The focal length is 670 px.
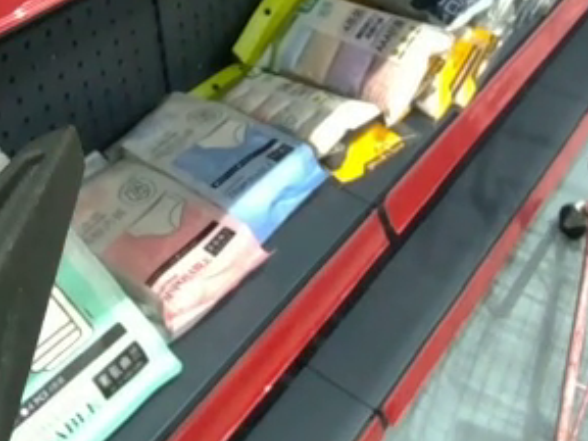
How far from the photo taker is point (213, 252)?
59.0 cm

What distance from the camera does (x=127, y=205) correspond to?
0.63 meters

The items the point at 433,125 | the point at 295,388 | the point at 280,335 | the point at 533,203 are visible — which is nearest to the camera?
the point at 280,335

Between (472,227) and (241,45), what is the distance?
563 mm

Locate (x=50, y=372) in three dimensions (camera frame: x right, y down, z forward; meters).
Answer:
(-0.174, 0.107, 0.485)

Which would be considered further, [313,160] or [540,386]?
[540,386]

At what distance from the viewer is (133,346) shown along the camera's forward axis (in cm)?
52.1

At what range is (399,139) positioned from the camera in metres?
0.74

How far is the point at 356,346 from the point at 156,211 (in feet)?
1.63

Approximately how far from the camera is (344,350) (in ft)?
3.34

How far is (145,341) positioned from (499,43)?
1.771ft

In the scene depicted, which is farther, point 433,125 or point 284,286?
point 433,125

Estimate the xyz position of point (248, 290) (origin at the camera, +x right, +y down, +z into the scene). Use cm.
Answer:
(-4.1, 6.2, 60.6)

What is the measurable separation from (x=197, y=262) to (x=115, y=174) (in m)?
0.15

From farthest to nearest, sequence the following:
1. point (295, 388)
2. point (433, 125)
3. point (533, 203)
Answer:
point (533, 203) > point (295, 388) > point (433, 125)

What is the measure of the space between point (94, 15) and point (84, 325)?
1.090ft

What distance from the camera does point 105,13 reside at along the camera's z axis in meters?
0.68

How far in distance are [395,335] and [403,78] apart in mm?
449

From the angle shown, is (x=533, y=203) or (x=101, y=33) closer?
(x=101, y=33)

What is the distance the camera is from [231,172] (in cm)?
64.6

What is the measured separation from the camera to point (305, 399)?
3.169 feet

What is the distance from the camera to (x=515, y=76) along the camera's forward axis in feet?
2.79

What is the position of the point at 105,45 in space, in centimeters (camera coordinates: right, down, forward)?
(-20.0, -18.5, 69.9)
